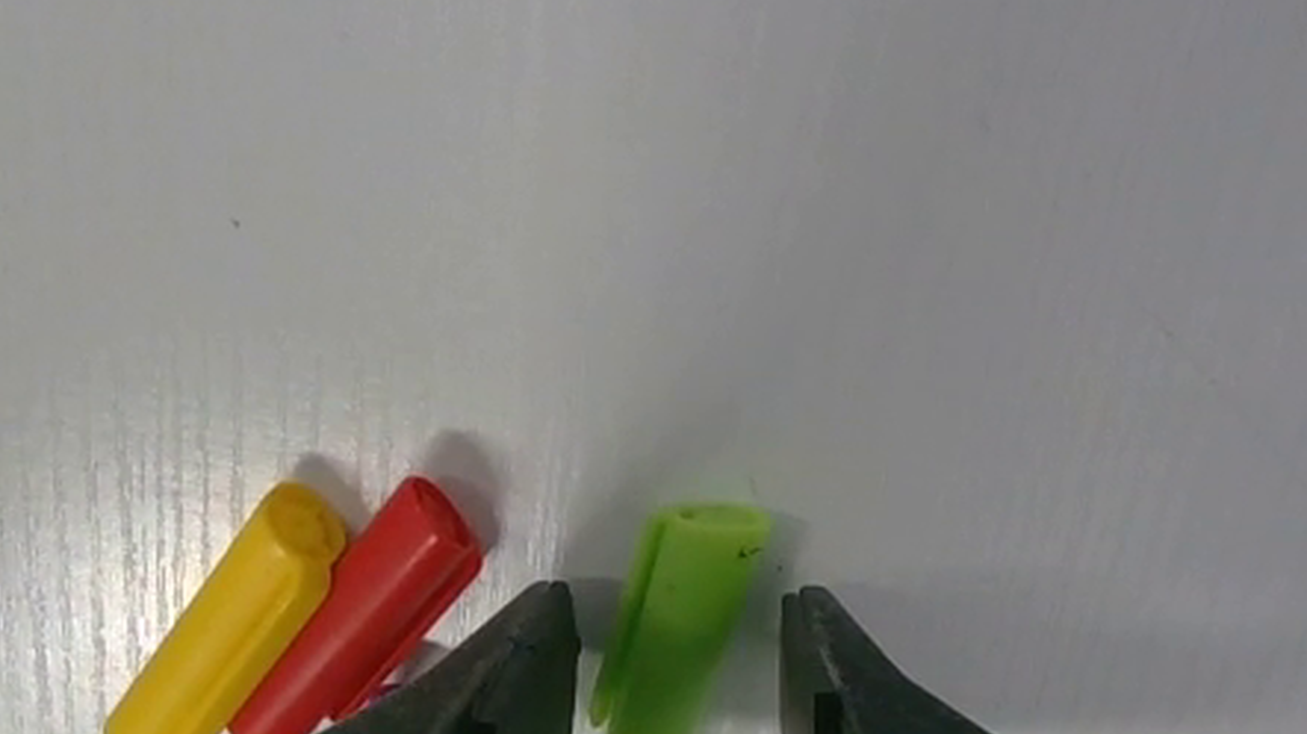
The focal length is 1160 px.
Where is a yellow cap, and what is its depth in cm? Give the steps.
Pixel: (269, 582)
Edge pixels: (187, 605), (271, 665)
Size in the image = √((271 − 187)² + (665 − 605)²) = 103 px
Real size ≈ 1.3 cm
Depth = focal length × real size ÷ size in the image = 1160 × 1.3 ÷ 103 = 14.6 cm
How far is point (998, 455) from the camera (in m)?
0.146
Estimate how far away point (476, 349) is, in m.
0.141
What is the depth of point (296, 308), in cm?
13.9
